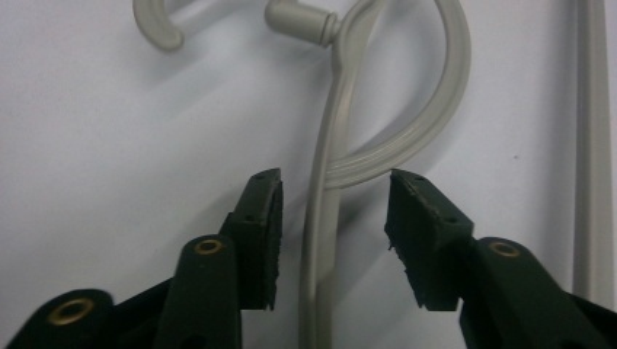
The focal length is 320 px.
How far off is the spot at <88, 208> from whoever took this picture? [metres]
About 0.122 metres from the camera.
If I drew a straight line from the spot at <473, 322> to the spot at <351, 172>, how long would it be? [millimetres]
Just about 63 millimetres.
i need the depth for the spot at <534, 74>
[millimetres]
Its depth is about 140 millimetres.
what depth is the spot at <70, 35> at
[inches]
6.1 inches from the camera.
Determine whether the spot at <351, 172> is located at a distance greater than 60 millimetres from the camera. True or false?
True.
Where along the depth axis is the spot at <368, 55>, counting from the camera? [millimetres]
I'd say 144 millimetres.
